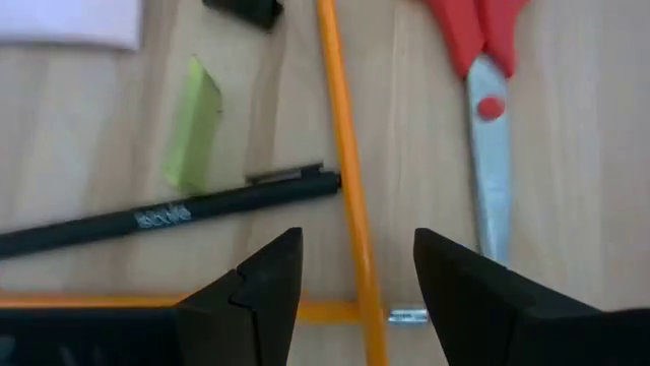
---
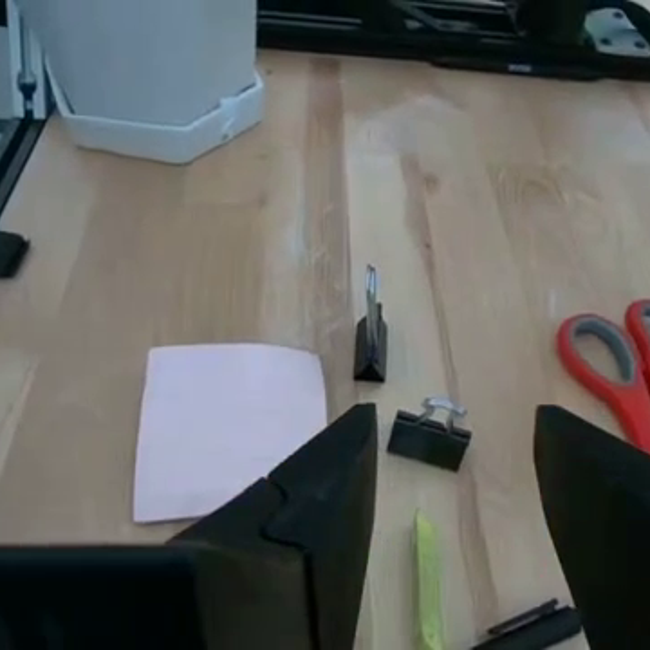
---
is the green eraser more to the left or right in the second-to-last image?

Left

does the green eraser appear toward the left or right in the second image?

Right

